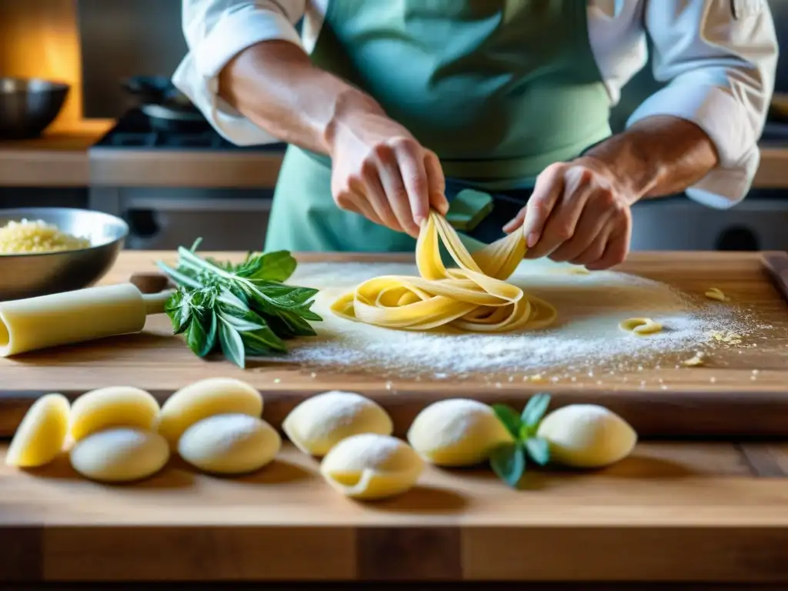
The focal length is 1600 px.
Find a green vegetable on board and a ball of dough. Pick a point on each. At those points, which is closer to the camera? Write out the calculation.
Green vegetable on board: at (237, 305), depth ≈ 139.2 cm
Ball of dough: at (334, 421), depth ≈ 119.3 cm
Depths: 119.3 < 139.2
Closer: ball of dough
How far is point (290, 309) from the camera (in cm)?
140.5
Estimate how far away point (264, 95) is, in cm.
163.3
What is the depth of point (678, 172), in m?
1.629
